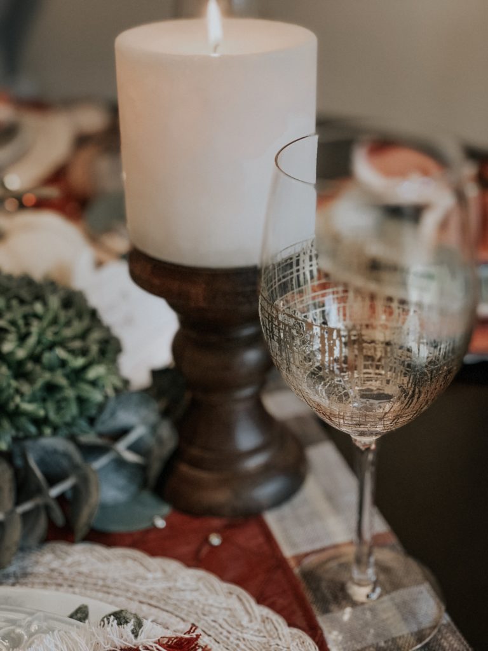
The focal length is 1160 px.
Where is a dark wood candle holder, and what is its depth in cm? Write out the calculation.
Pixel: (221, 394)
Edge pixels: (196, 269), (246, 515)
Apparent size = √((246 − 196)² + (515 − 269)²) = 251 px
True size ≈ 12.3 cm
Distance from the camera = focal length × true size / apparent size = 1160 × 12.3 / 251 = 56.8 cm
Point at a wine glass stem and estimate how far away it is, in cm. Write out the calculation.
Pixel: (365, 519)
Edge pixels: (368, 446), (370, 597)
Apparent size = √((370 − 368)² + (597 − 446)²) = 151 px
True size ≈ 6.8 cm
Distance from the camera = focal length × true size / apparent size = 1160 × 6.8 / 151 = 52.2 cm
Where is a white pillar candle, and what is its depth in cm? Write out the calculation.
Pixel: (210, 131)
Edge pixels: (176, 262), (237, 18)
Apparent size = √((237 − 176)² + (262 − 18)²) = 252 px
True size ≈ 10.9 cm
Distance from the camera = focal length × true size / apparent size = 1160 × 10.9 / 252 = 50.2 cm
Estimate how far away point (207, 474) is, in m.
0.575
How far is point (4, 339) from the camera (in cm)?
52.9
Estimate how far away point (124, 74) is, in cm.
50.6
